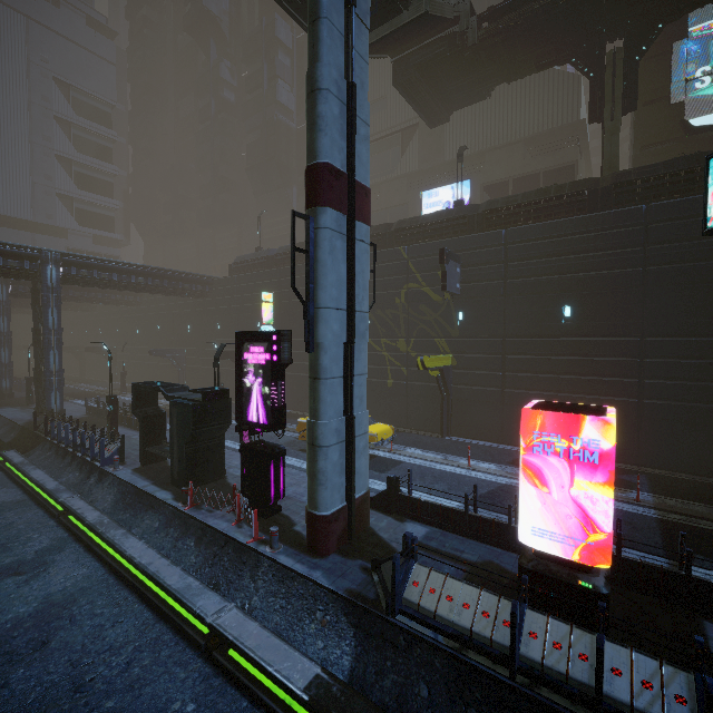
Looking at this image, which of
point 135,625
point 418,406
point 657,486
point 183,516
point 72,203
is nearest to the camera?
point 135,625

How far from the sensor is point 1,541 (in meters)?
12.1

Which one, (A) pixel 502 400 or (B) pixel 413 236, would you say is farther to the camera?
(B) pixel 413 236

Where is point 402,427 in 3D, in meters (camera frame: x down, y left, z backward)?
(4.75, -3.10, -23.92)

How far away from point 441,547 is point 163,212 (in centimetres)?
7306

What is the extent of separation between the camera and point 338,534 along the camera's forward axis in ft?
31.7

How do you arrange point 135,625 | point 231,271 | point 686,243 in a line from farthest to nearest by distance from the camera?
point 231,271 > point 686,243 > point 135,625

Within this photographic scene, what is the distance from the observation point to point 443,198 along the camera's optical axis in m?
36.9

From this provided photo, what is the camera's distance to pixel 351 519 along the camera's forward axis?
9.99 metres

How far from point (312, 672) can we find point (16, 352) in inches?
4082

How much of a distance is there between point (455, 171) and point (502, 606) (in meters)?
40.5

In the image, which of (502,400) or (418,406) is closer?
(502,400)

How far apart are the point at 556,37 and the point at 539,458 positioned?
23.6 meters

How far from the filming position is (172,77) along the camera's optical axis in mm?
67438

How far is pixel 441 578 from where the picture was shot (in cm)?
759

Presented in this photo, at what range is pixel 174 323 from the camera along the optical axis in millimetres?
40656

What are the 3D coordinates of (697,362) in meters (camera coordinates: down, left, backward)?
(0.26, -14.52, -15.16)

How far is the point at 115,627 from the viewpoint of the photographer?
27.8ft

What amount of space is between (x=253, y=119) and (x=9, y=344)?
130 feet

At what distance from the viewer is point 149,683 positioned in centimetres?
711

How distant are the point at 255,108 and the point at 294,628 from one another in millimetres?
57802

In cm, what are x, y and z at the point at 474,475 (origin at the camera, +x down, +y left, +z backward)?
(511, -506, -1535)

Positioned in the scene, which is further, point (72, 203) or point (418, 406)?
point (72, 203)
